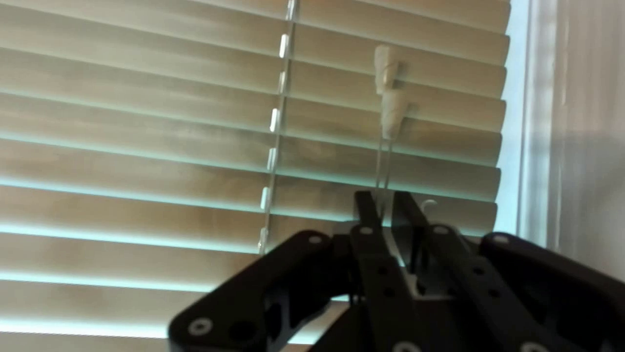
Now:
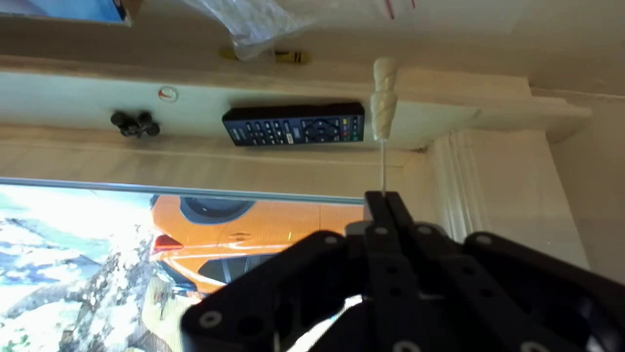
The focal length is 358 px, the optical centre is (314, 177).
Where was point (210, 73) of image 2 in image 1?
out of view
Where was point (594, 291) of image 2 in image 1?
on the gripper
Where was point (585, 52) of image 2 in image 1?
out of view
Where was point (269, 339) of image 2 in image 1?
on the gripper
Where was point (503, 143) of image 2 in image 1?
out of view
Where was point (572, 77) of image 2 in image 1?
out of view
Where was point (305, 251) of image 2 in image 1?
on the gripper
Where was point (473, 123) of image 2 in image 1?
out of view
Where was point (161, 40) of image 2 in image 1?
out of view
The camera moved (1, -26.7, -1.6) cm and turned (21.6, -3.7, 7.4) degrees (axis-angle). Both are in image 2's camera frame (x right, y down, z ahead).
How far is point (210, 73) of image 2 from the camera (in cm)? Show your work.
Same point in image 1: out of view, so can't triangulate
Depth by eye ~ 32.4 cm
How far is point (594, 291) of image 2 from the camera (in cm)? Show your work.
Same point in image 1: it moves with the camera, so can't triangulate
Depth by eye ~ 9.5 cm
